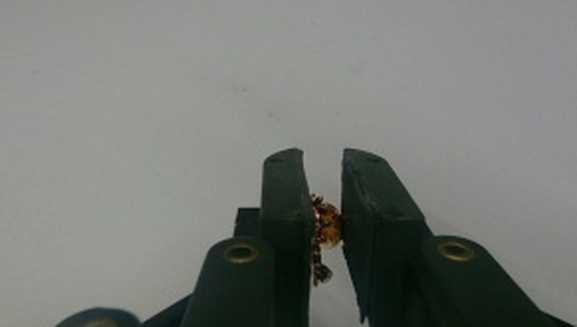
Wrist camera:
camera to point (92,72) distance pls
Give it in centimetres. 20.4cm
Measure how far point (8,0) and point (42,171) are from each other. Give it in centimetres. 13.5cm
How far from point (54,8) is point (328,254), in centimetres? 21.0cm
How much more distant than point (42,171) is point (8,0), in centimetres? 7.1cm
